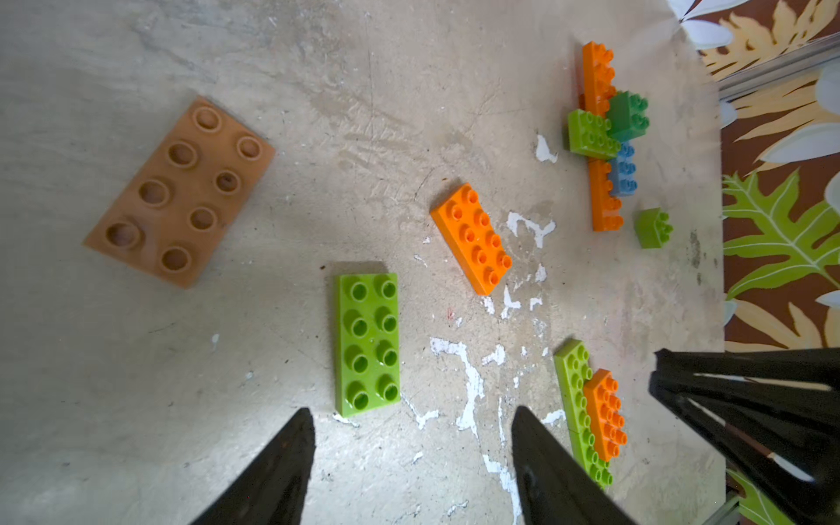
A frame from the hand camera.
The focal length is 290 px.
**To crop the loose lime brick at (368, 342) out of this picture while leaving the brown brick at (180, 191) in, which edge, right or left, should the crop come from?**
Right

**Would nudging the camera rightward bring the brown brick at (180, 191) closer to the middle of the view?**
No

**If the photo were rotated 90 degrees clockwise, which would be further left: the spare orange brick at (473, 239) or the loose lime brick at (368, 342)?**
The loose lime brick

